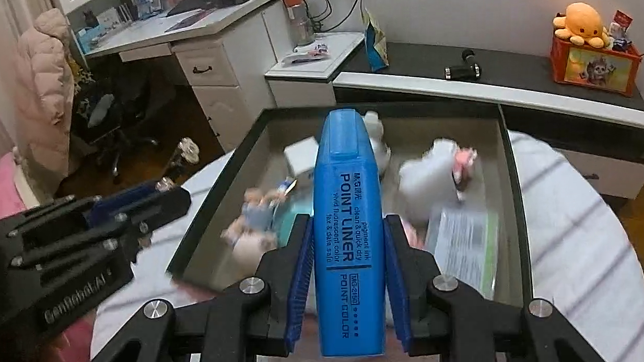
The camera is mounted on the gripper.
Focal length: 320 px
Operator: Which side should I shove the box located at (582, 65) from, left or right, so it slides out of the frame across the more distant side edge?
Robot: right
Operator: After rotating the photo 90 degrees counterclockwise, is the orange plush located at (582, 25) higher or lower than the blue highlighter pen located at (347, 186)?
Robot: higher
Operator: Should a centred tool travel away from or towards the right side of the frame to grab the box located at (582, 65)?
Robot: towards
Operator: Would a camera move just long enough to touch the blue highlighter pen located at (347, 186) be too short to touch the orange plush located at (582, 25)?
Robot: yes
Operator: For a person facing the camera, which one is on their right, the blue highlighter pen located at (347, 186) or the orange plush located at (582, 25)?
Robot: the blue highlighter pen
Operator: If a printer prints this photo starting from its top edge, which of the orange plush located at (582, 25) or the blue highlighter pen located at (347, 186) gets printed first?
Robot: the orange plush
